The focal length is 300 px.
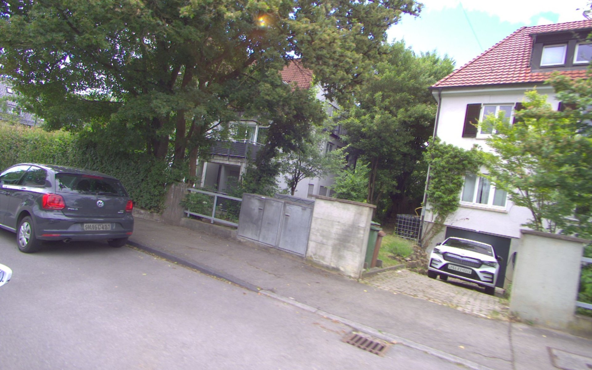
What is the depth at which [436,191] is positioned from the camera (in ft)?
46.9

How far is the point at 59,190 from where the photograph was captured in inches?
194

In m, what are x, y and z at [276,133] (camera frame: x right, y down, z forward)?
(-0.68, -1.90, 10.02)

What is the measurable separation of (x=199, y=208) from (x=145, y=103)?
298 cm

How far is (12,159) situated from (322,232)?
1555cm

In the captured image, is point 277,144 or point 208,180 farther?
point 208,180

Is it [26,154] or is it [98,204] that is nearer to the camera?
[98,204]

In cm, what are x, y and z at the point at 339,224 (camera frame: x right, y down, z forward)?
(86, 61, 629)

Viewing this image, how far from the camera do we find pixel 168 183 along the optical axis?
8.97 meters

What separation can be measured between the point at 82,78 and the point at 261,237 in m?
8.71

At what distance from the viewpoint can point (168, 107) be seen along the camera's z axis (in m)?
7.09

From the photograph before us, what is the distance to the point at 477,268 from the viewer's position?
8672mm

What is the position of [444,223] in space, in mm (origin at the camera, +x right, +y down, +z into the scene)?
(6844, 1370, 14194)

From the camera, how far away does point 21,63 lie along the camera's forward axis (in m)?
7.80

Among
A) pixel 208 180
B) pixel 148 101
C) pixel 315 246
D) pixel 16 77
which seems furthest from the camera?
pixel 208 180

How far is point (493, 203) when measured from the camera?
43.5 feet

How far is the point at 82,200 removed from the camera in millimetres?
5139

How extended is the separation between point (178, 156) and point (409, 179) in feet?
78.3

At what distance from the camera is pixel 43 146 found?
40.6 ft

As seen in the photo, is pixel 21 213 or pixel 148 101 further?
pixel 148 101

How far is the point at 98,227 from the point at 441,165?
13600 millimetres

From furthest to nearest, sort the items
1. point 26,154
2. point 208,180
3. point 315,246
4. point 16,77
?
1. point 208,180
2. point 26,154
3. point 16,77
4. point 315,246

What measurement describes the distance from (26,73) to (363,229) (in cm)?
936
